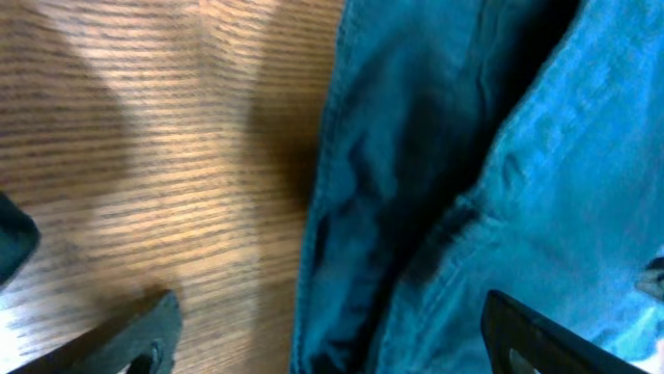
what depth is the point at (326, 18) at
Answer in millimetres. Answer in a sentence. Seen from the camera, the point at (326, 18) lies at a depth of 105 millimetres.
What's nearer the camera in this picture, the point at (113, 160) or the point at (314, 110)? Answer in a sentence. In the depth comparison of the point at (113, 160) and the point at (314, 110), the closer one is the point at (113, 160).
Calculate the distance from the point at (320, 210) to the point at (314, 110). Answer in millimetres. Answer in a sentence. The real-world distance between the point at (320, 210) and the point at (314, 110) is approximately 34 millimetres.
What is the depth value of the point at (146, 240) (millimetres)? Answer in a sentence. The estimated depth of the point at (146, 240) from the camera is 95 millimetres.
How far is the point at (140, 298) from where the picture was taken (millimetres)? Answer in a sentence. Seen from the camera, the point at (140, 298) lies at a depth of 98 millimetres.
